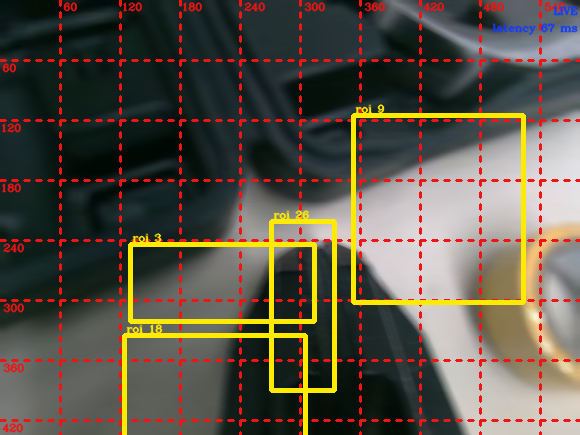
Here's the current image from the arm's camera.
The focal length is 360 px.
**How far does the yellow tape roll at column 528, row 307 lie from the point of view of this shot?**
3.3 inches

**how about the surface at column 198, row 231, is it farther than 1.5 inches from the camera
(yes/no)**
yes

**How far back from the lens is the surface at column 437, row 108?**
4.2 inches

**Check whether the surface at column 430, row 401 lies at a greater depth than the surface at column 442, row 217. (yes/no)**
no

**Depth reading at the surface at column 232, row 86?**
3.5 inches

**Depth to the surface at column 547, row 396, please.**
3.8 inches

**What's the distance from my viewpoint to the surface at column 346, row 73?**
4.0 inches

